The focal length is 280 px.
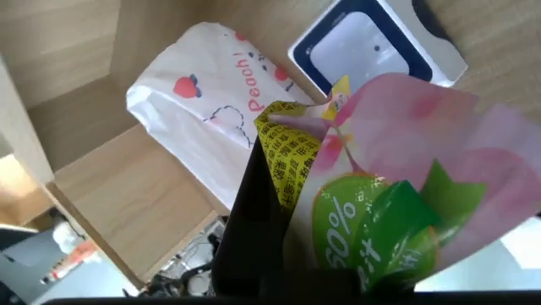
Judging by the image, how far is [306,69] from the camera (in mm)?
255

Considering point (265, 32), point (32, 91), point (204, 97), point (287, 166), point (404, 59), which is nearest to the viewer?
point (287, 166)

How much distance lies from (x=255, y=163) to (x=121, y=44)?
61.9 centimetres

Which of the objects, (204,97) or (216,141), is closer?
(204,97)

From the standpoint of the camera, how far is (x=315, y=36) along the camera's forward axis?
0.234m

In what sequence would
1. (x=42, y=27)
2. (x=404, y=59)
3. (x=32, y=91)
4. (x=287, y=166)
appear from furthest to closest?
(x=32, y=91) > (x=42, y=27) > (x=404, y=59) > (x=287, y=166)

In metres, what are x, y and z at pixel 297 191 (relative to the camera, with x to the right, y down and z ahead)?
(0.008, 0.012, 0.083)

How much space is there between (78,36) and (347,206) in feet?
1.935

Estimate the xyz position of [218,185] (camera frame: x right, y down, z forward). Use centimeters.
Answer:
(-7.6, 5.0, 41.4)

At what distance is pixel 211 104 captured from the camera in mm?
289

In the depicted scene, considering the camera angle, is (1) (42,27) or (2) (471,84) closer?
(2) (471,84)

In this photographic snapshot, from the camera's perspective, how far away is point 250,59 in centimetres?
32.3

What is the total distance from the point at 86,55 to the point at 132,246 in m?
0.427

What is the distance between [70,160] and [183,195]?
0.876 feet

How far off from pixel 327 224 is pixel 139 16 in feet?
1.900

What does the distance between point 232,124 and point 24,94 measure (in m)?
0.515

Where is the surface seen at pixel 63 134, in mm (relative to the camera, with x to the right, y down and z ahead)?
(-450, -40, 597)

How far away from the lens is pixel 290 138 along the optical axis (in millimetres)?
94

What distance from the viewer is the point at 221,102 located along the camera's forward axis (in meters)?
0.292

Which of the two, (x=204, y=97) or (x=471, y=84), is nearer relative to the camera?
(x=471, y=84)

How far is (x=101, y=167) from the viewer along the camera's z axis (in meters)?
0.634

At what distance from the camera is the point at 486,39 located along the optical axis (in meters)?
0.214

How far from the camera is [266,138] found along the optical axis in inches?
3.90
